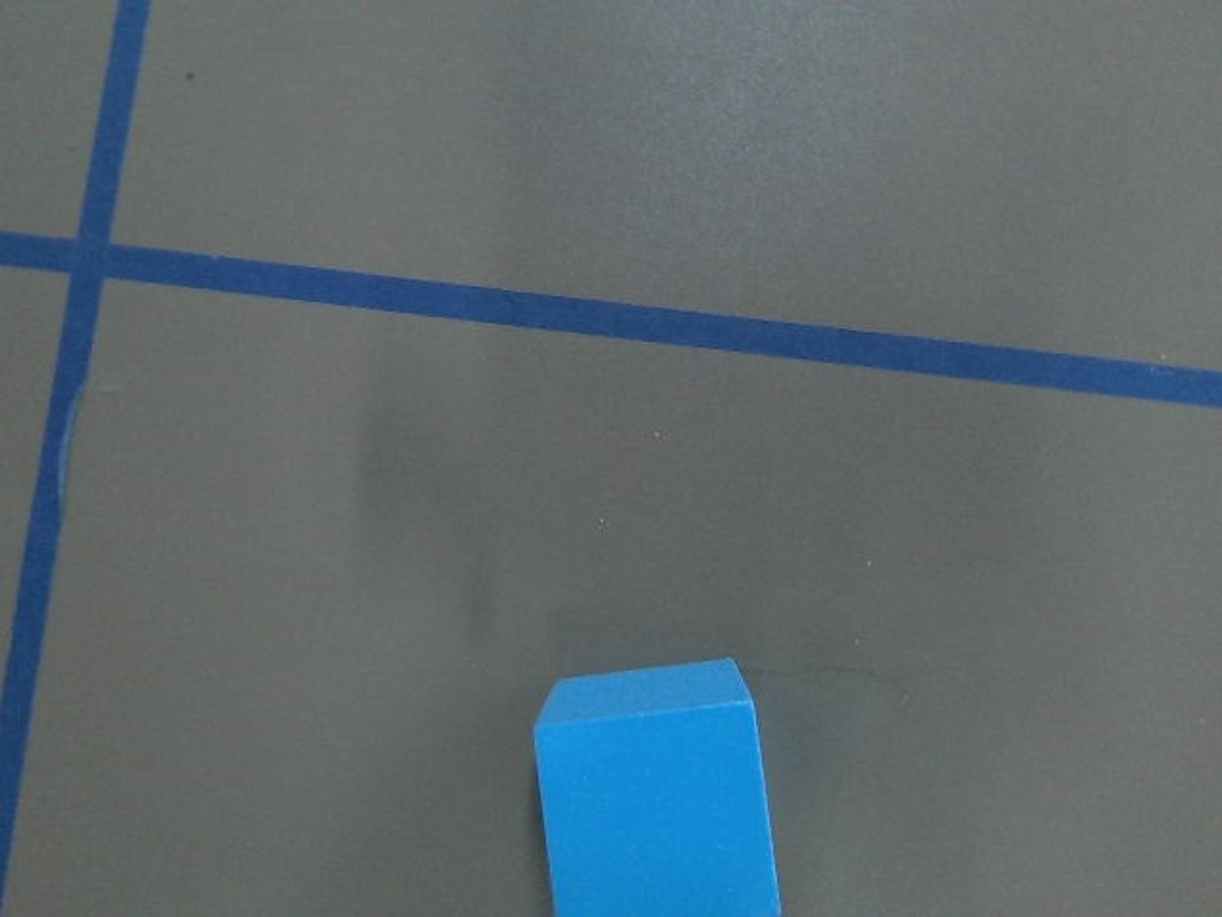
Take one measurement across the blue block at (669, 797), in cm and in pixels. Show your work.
Actual size ≈ 4.9 cm
Edges: (545, 812), (765, 786)
Size in pixels = √((765 - 545)² + (812 - 786)²) = 222 px
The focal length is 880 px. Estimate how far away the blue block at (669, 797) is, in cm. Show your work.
Depth = focal length × actual size / size in pixels = 880 × 4.9 / 222 = 19.4 cm
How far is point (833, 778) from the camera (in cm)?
24.4
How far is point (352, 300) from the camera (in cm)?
25.5
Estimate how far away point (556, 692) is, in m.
0.23
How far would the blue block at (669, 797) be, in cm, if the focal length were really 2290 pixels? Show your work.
Depth = focal length × actual size / size in pixels = 2290 × 4.9 / 222 = 50.5 cm
